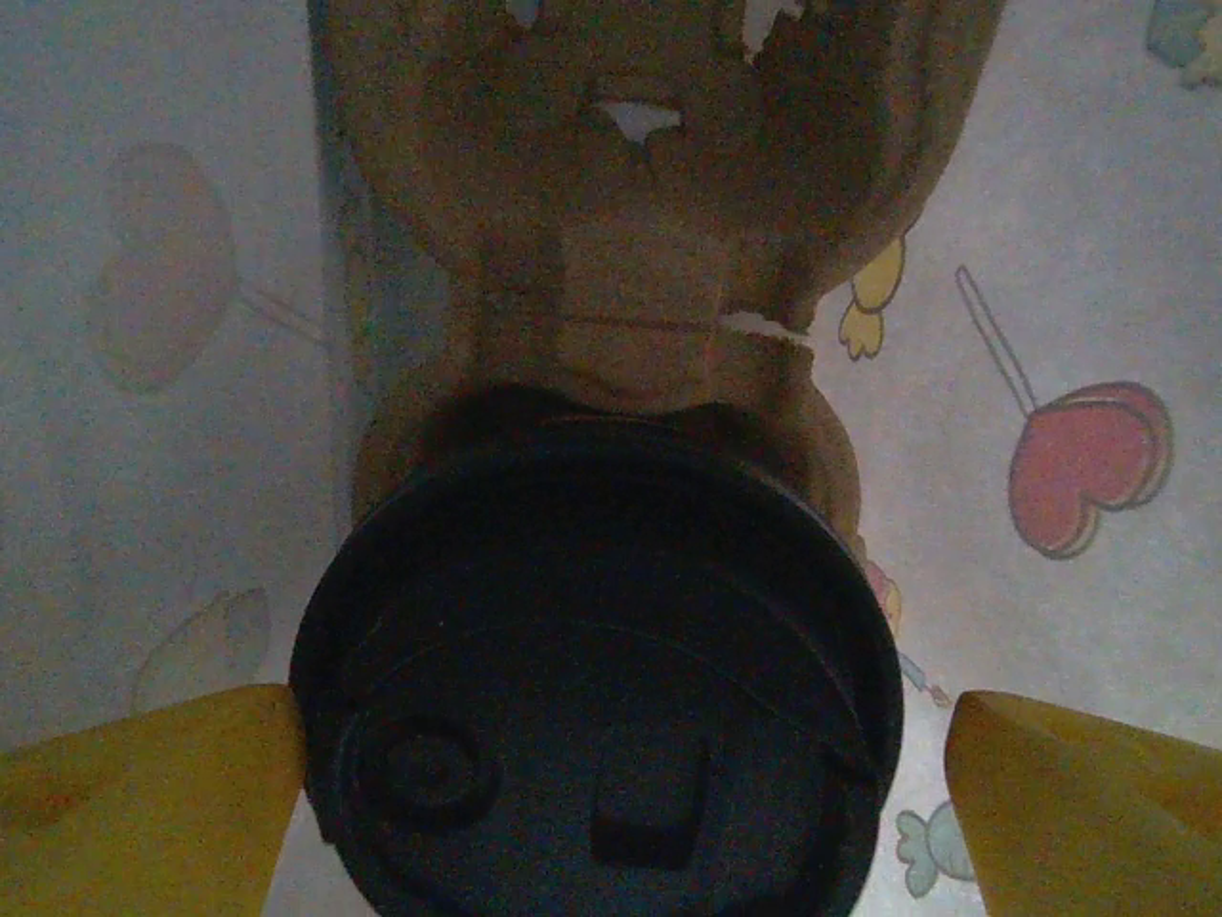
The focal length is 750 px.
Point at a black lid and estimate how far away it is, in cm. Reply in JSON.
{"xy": [596, 673], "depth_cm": 7.8}
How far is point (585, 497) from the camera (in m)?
0.08
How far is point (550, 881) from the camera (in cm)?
8.8
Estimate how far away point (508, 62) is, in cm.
11.0
